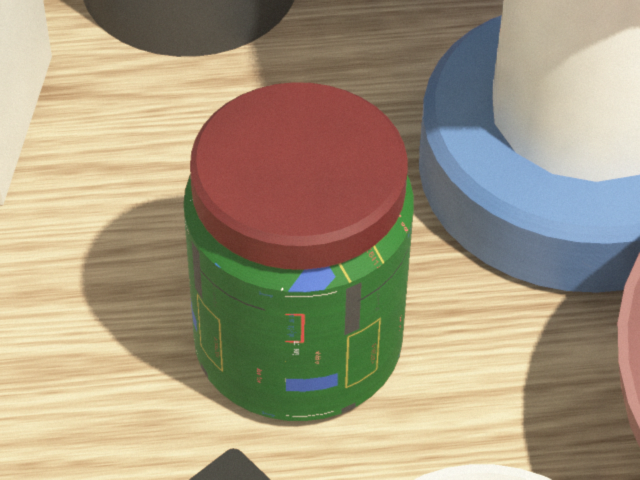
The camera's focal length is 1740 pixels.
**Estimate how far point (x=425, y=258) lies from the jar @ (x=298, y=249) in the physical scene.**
approx. 0.123 m

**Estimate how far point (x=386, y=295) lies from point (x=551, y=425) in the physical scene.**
approx. 0.081 m

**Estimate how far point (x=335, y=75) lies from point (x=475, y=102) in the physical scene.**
approx. 0.076 m

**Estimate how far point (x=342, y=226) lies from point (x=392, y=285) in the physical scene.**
approx. 0.040 m

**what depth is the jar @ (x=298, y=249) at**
approx. 0.498 m

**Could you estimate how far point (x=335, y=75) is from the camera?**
approx. 0.669 m

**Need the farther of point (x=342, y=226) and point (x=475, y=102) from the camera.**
point (x=475, y=102)

